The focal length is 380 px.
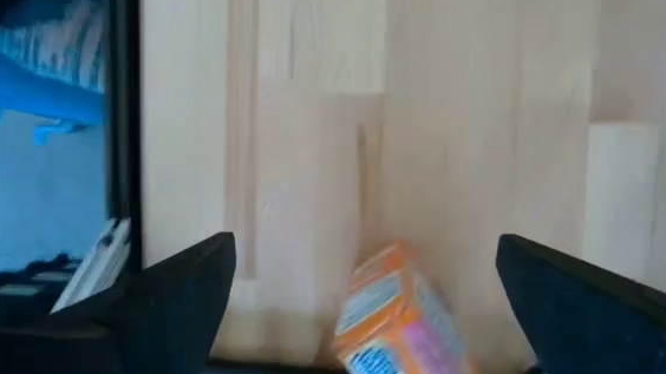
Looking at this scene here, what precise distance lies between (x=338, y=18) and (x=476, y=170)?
0.481 feet

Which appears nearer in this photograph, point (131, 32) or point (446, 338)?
point (446, 338)

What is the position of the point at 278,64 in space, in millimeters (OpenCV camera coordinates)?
(-40, -90, 282)

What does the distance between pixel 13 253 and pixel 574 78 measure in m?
1.47

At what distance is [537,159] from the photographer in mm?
264

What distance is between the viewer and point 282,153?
28.7 cm

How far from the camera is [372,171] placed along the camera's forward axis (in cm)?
27.9

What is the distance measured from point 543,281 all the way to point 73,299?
11.51 inches

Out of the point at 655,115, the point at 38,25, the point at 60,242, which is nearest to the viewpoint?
the point at 655,115

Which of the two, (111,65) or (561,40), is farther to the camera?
(111,65)

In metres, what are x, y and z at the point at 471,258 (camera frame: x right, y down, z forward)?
(0.100, 0.052, 0.275)

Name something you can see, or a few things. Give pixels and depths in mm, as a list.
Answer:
- orange packet (405, 328): 161 mm

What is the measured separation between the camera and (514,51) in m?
0.26

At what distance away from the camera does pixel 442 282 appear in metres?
0.28

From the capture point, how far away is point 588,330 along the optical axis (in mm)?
74

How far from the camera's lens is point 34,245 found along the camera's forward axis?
1.14m

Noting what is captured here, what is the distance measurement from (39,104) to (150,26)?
360 mm

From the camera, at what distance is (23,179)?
112.5cm
